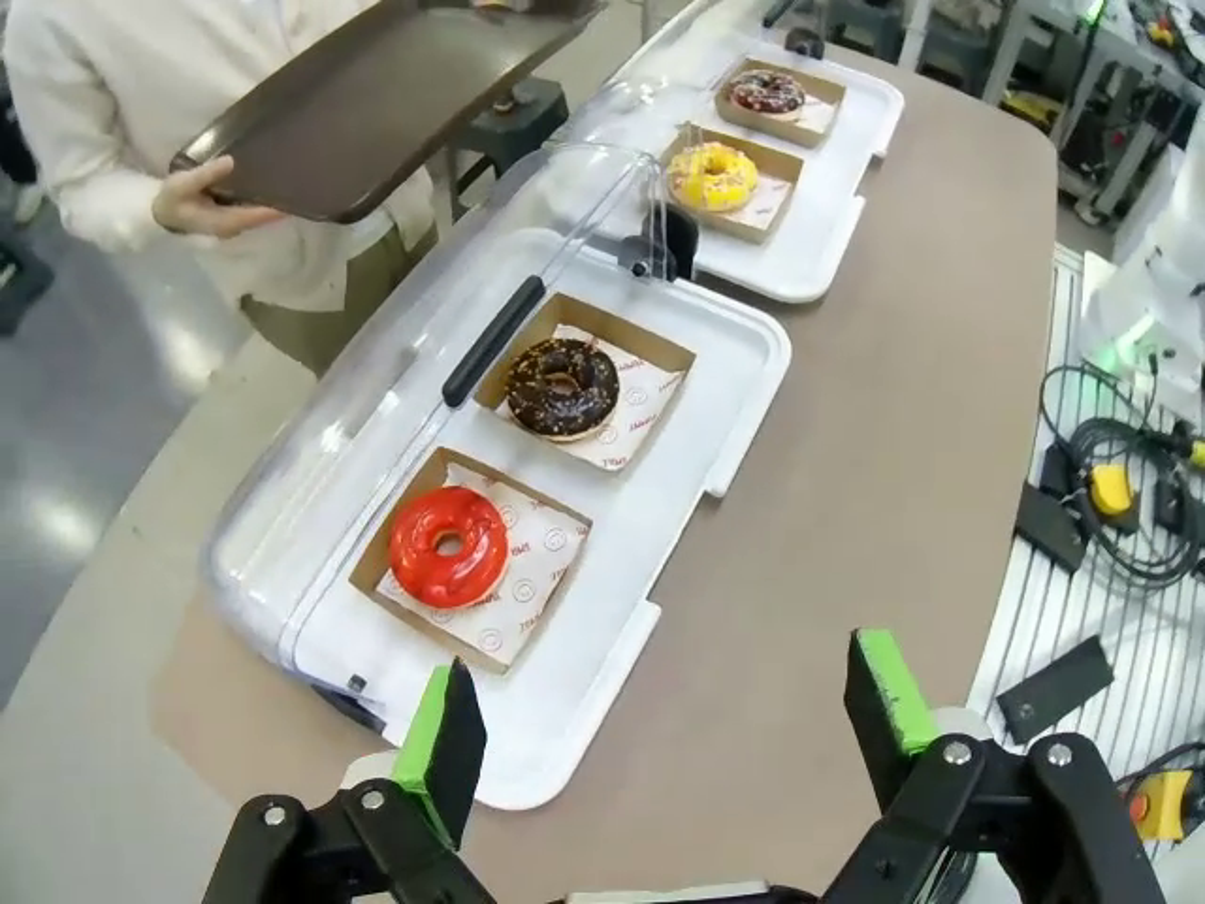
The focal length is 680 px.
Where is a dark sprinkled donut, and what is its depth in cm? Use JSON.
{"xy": [759, 89], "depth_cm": 72.8}
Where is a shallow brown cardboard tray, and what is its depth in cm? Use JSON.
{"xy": [831, 93], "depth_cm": 76.1}
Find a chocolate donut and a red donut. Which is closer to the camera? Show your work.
Chocolate donut: at (562, 385), depth: about 55.7 cm
Red donut: at (445, 582), depth: about 47.6 cm
Compare the depths: 47.6 < 55.7
Closer: red donut
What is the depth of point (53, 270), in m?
1.985
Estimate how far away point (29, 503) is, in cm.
153.4
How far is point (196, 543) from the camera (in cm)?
144.8
